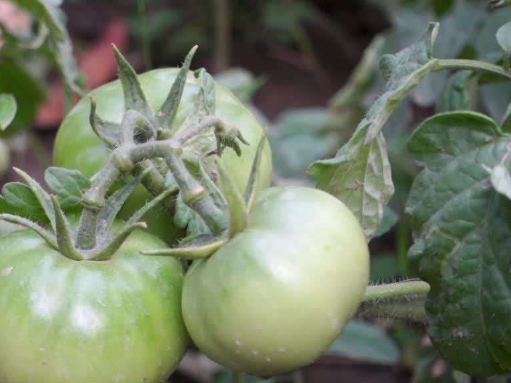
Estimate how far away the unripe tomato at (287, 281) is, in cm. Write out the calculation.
Edge pixels: (350, 209), (207, 356)
True span: about 5.8 cm
Span in pixels = sqrt((350 - 207)^2 + (356 - 209)^2) = 205 px
Focal length: about 1510 px
Depth = focal length * true span / span in pixels = 1510 * 5.8 / 205 = 42.7 cm
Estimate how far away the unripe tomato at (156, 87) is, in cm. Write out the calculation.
Edge pixels: (112, 81), (258, 194)
True span: about 6.0 cm
Span in pixels = sqrt((258 - 112)^2 + (194 - 81)^2) = 185 px
Depth = focal length * true span / span in pixels = 1510 * 6.0 / 185 = 49.0 cm
